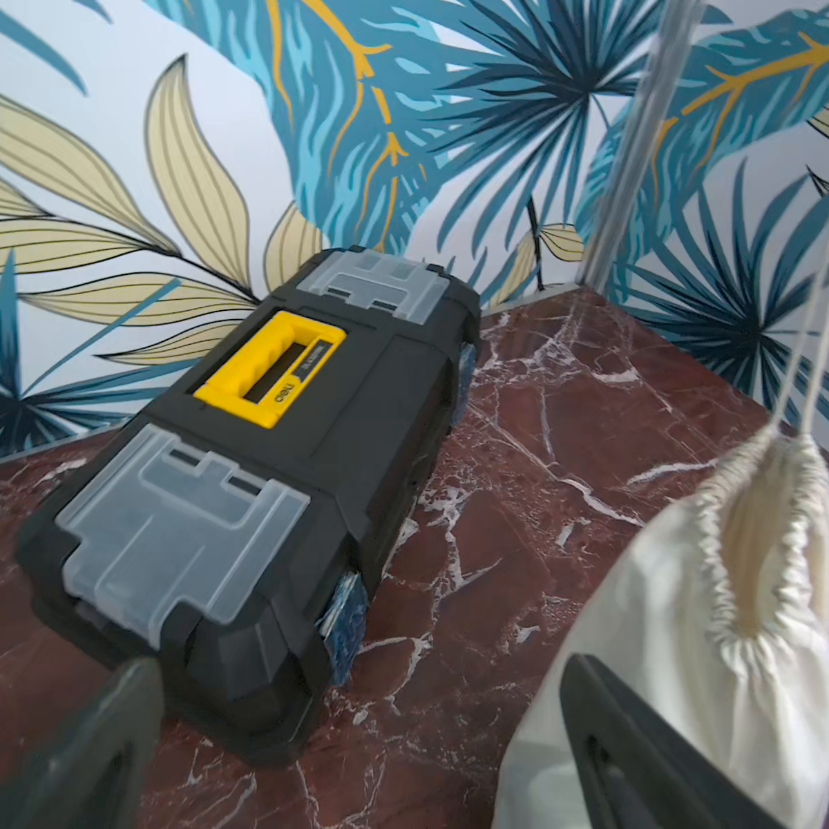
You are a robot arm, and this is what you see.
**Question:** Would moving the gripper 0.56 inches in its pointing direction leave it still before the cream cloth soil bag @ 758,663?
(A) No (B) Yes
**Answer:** (B)

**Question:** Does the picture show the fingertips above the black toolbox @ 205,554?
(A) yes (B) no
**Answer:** (B)

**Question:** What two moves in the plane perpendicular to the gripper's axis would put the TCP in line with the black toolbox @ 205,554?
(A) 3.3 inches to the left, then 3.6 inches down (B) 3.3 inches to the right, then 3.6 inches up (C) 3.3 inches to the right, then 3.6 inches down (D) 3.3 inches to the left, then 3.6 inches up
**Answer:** (A)

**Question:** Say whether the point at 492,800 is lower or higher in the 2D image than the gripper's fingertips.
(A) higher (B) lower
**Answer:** (B)

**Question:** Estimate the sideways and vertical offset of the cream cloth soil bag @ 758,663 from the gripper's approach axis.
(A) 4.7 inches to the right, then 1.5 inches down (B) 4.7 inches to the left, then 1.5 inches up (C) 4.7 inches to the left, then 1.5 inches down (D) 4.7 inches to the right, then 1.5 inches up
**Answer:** (A)

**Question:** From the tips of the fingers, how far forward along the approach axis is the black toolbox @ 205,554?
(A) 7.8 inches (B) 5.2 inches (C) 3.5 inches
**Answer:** (B)

